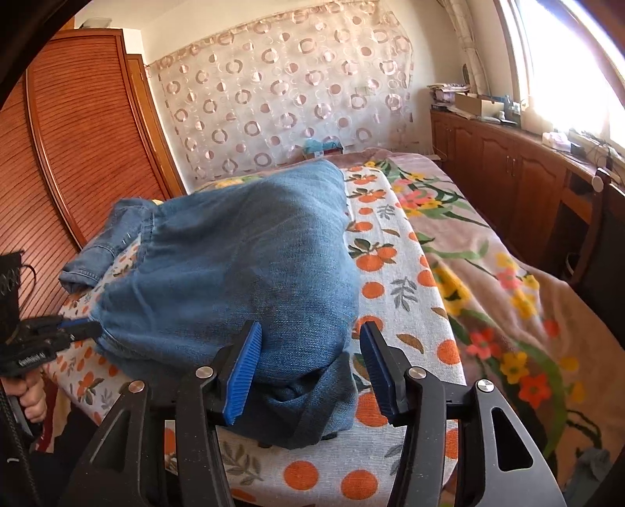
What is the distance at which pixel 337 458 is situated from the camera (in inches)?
4.47

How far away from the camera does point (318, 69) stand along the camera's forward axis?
147.2 centimetres

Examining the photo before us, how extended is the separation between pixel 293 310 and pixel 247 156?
2198 mm

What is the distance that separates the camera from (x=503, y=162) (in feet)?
3.034

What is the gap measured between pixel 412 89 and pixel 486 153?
91.2 cm

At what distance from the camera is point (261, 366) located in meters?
0.119

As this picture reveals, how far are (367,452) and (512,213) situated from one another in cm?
141.4

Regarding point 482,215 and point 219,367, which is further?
point 482,215

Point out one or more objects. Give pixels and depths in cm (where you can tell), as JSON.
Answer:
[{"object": "floral blanket", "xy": [488, 281], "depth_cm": 45.4}, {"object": "slatted wardrobe", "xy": [78, 136]}]

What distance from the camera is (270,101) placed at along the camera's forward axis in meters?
1.671

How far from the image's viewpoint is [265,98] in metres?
1.651

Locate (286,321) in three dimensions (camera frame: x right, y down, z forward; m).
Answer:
(-0.013, 0.029, 0.133)

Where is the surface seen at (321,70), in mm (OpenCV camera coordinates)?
(87, -1596, 1476)

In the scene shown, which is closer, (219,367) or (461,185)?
(219,367)

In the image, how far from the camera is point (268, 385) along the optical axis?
4.79 inches

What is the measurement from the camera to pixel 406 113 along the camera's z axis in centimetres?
161.9

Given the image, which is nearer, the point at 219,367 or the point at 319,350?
the point at 219,367

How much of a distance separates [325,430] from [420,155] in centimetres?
152.9
